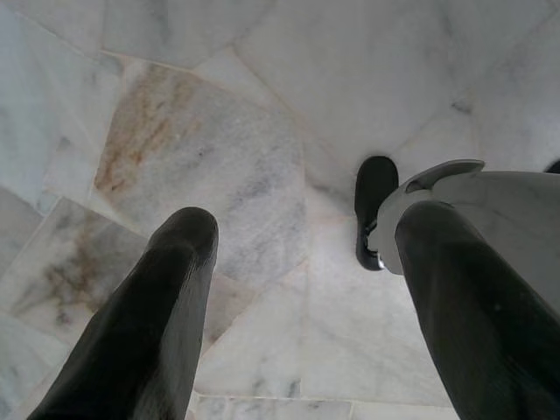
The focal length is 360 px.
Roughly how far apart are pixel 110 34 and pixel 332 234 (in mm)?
519

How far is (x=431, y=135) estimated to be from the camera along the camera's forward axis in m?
0.586

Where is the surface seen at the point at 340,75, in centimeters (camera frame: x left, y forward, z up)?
(-9.6, 58.1, 21.8)

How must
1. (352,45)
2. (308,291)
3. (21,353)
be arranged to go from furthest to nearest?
(21,353)
(308,291)
(352,45)

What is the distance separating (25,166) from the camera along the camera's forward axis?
0.685 metres

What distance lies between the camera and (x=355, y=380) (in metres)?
0.686

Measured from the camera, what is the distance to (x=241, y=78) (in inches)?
23.43

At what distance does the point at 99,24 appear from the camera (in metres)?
0.607

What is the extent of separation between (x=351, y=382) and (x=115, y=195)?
57.9 centimetres

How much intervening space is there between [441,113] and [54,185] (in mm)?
716

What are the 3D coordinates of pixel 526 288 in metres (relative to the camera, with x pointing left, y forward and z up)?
(-0.048, 0.070, -0.016)

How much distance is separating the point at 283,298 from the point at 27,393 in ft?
2.136

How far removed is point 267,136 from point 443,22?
0.329 metres

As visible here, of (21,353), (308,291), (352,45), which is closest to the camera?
(352,45)

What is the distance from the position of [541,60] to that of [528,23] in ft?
0.197

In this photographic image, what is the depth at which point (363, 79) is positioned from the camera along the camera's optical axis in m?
0.579

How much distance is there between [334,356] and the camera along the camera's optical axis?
26.78 inches

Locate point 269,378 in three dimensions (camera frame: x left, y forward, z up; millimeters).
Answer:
(27, 704, -338)

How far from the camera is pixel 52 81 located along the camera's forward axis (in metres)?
0.641

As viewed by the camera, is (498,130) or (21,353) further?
(21,353)

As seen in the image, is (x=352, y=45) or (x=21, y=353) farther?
(x=21, y=353)

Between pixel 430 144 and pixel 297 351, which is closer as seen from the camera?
pixel 430 144

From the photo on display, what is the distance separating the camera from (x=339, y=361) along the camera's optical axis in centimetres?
68.1
